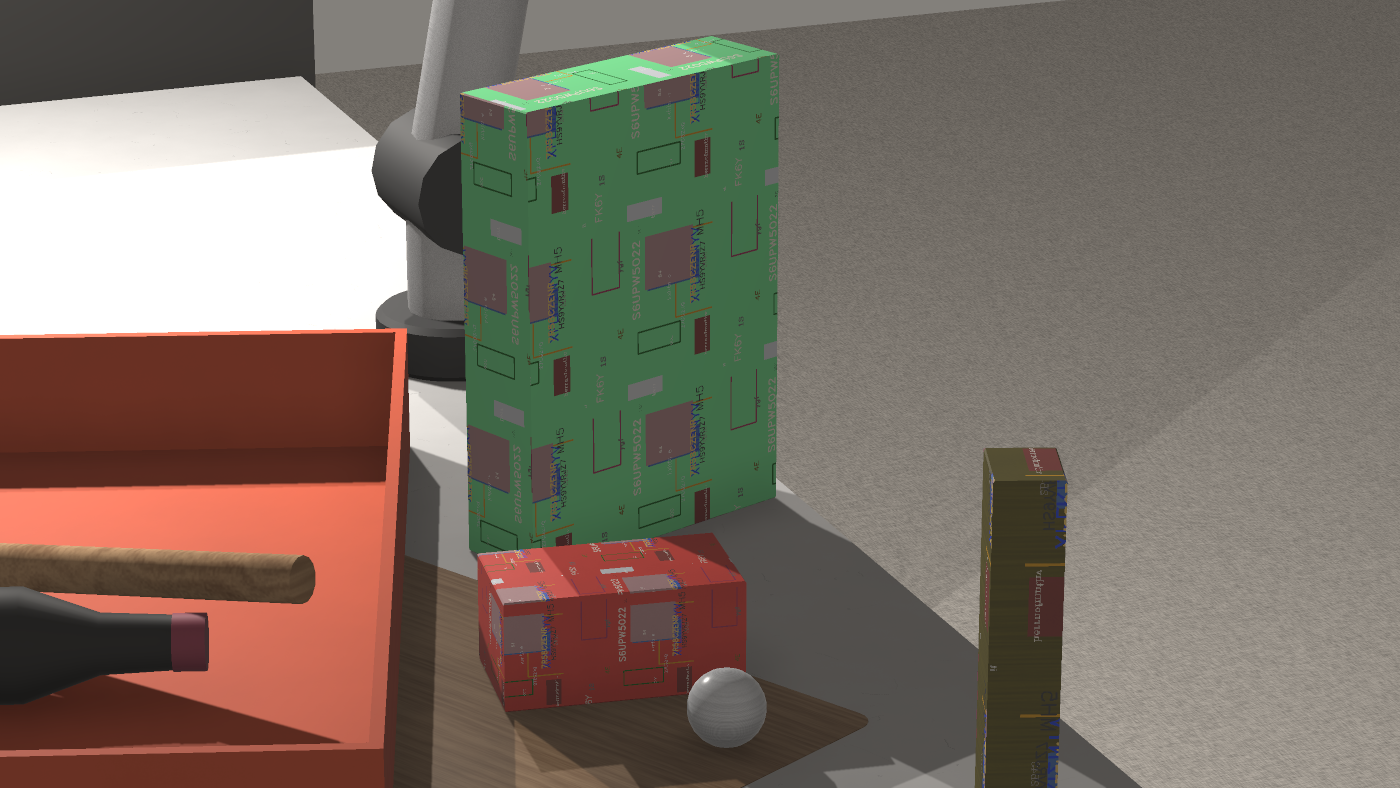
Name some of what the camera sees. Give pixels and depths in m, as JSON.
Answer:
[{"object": "box", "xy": [608, 620], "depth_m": 1.993}]

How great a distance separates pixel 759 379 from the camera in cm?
225.1

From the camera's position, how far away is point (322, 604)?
2125 millimetres

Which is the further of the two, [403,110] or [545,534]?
[403,110]

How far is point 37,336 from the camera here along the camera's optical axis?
7.637 ft

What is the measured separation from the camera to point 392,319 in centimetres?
248.5

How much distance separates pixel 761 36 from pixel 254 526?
15.775 feet

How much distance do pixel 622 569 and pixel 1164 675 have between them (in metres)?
2.362

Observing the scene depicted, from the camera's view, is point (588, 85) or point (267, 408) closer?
point (588, 85)

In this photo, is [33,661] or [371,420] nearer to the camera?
[33,661]

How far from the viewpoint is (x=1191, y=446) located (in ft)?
16.374

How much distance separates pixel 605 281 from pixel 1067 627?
92.68 inches

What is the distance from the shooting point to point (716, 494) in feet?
7.384

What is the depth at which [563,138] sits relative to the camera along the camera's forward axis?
2.102 meters

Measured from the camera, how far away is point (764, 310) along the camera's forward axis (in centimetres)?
224.0

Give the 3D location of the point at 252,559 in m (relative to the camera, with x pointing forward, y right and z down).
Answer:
(1.997, -0.228, 0.084)

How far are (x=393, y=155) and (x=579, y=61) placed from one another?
14.298ft

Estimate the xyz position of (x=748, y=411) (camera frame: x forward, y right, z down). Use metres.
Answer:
(2.252, 0.028, 0.010)
